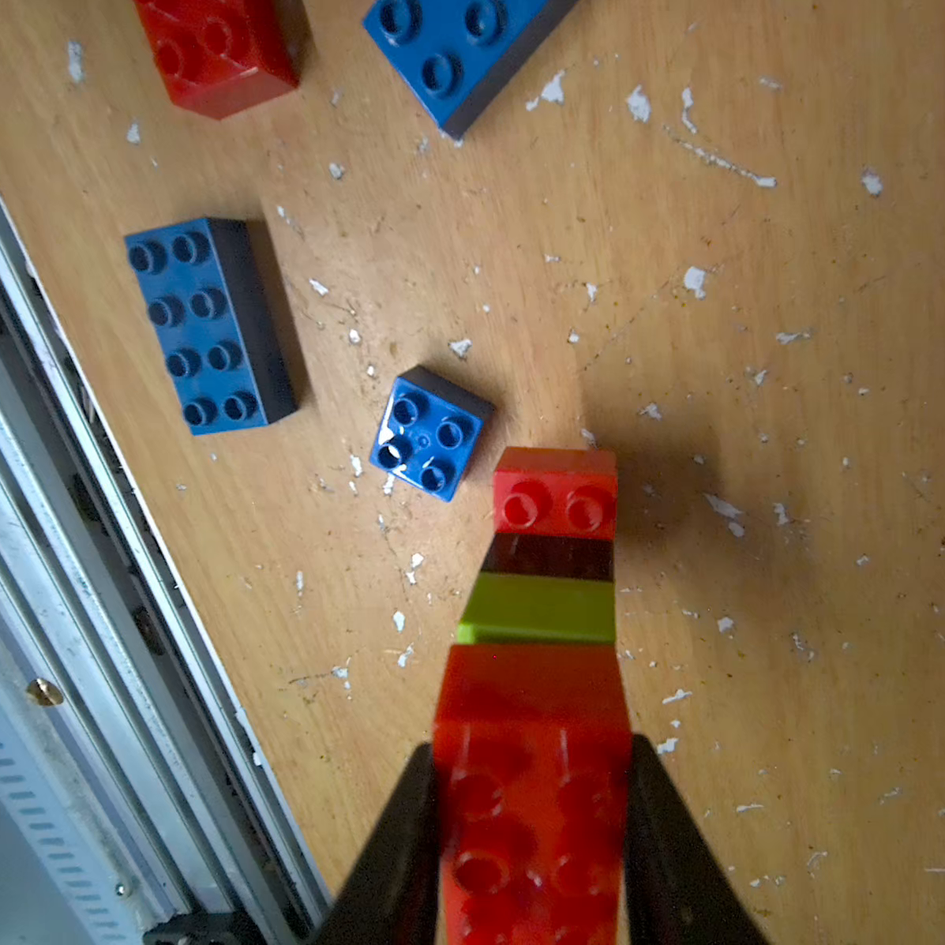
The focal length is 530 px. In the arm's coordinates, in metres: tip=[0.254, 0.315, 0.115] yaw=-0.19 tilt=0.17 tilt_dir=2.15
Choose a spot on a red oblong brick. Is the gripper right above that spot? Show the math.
Red oblong brick: pixel (528, 694)
Going straight down, the gripper lands at: (517, 770)
Gap right in the picture: about 0.002 m
Gap up in the picture: about 0.019 m
Picture right, in the arm's axes = (cos(yaw), sin(yaw)) = (cos(-0.19), sin(-0.19)) = (0.982, -0.189)
Picture up, in the arm's axes = (-sin(yaw), cos(yaw)) = (0.189, 0.982)
Move = gap right * picture right + gap up * picture up = 0.002 * (0.982, -0.189) + 0.019 * (0.189, 0.982) = (0.006, 0.018) m
New position = tip + move = (0.254, 0.315) + (0.006, 0.018) = (0.260, 0.333) m
Length of the move = sqrt(0.006^2 + 0.018^2) = 0.019 m
Lined up (within 0.02 m)? 0.019 < 0.02, so yes
